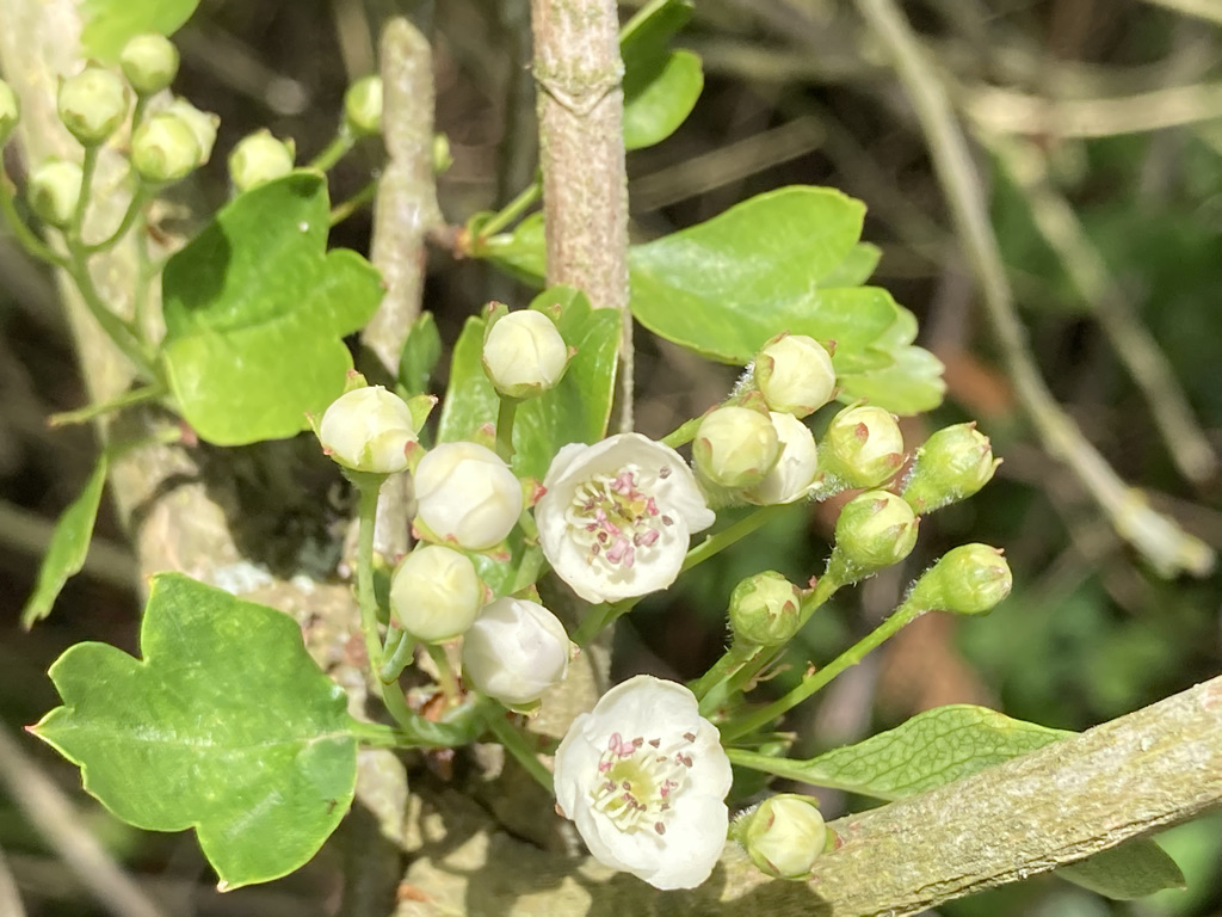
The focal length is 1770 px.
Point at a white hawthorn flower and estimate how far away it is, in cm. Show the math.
Position in the image: (648, 782)
Edge pixels: (618, 688), (679, 887)
Size in the image = √((679 − 618)² + (887 − 688)²) = 208 px
Real size ≈ 1.5 cm
Distance from the camera = focal length × real size / size in the image = 1770 × 1.5 / 208 = 12.8 cm
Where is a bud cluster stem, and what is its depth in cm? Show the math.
Position in the image: (370, 602)
Edge pixels: (358, 479), (409, 733)
Size in the image = √((409 − 358)² + (733 − 479)²) = 259 px
Real size ≈ 1.9 cm
Distance from the camera = focal length × real size / size in the image = 1770 × 1.9 / 259 = 13.0 cm
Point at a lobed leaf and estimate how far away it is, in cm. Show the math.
Position in the image: (211, 730)
Edge pixels: (78, 645), (339, 820)
Size in the image = √((339 − 78)² + (820 − 645)²) = 314 px
Real size ≈ 2.3 cm
Distance from the camera = focal length × real size / size in the image = 1770 × 2.3 / 314 = 13.0 cm
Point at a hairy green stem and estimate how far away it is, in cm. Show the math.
Position in the image: (824, 672)
Edge pixels: (726, 742), (924, 609)
Size in the image = √((924 − 726)² + (742 − 609)²) = 239 px
Real size ≈ 1.7 cm
Distance from the camera = focal length × real size / size in the image = 1770 × 1.7 / 239 = 12.6 cm
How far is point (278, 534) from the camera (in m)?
0.158
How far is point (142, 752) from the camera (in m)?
0.124
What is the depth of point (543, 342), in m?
0.124
